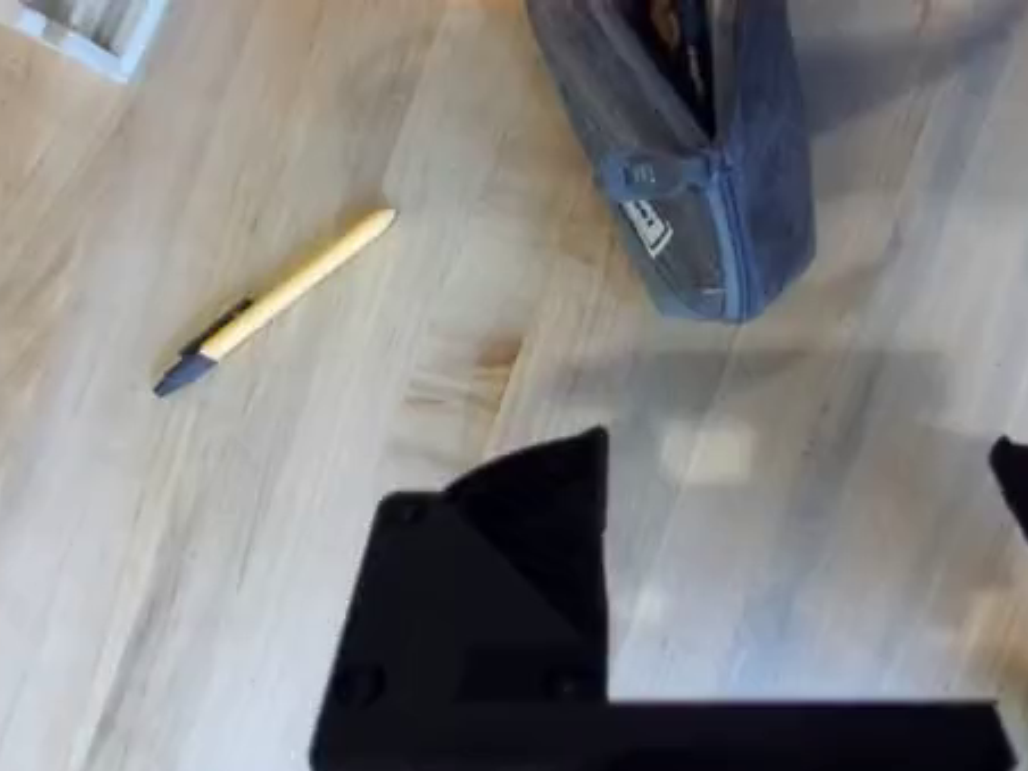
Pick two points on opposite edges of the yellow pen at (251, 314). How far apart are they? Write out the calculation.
Real size ≈ 14.5 cm
Endpoints: (155, 391), (385, 209)
Apparent size = √((385 - 155)² + (391 - 209)²) = 293 px
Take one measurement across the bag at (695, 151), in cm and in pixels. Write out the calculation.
Real size ≈ 8.4 cm
Endpoints: (596, 167), (805, 134)
Apparent size = √((805 - 596)² + (167 - 134)²) = 212 px
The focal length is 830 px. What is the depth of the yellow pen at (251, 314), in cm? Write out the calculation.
Distance = focal length · real size / apparent size = 830 · 14.5 / 293 = 41.1 cm
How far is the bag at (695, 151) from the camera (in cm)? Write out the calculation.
Distance = focal length · real size / apparent size = 830 · 8.4 / 212 = 32.9 cm
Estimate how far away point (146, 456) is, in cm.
41.4
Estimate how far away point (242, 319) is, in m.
0.400
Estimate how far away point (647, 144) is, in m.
0.306
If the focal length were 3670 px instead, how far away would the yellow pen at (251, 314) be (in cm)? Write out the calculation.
Distance = focal length · real size / apparent size = 3670 · 14.5 / 293 = 181.6 cm
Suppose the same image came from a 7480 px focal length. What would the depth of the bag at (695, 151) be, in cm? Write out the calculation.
Distance = focal length · real size / apparent size = 7480 · 8.4 / 212 = 296.4 cm
